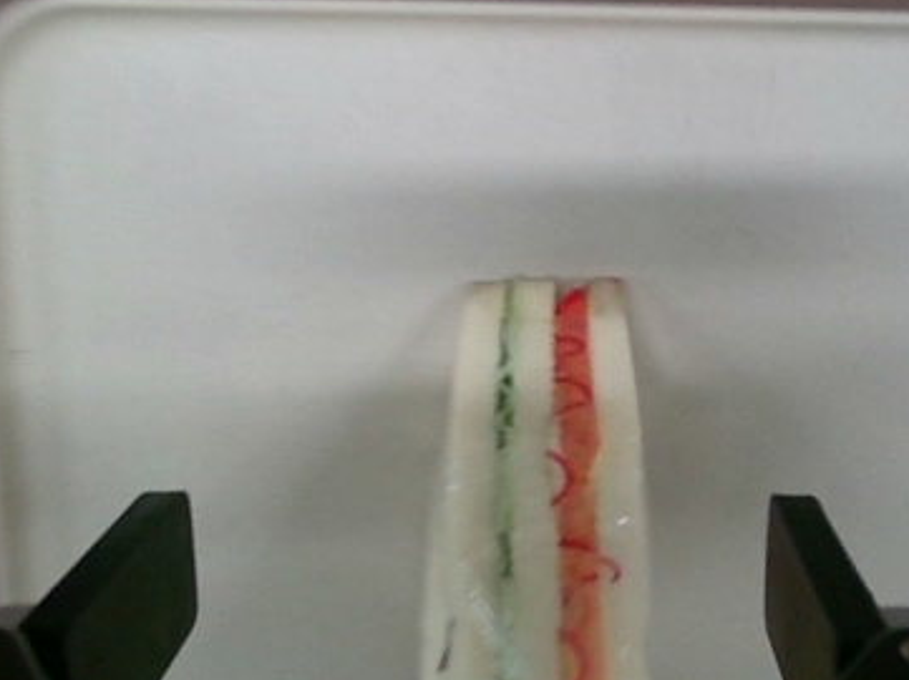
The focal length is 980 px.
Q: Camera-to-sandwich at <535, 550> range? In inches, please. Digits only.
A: 8.8
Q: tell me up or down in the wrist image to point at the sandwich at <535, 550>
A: down
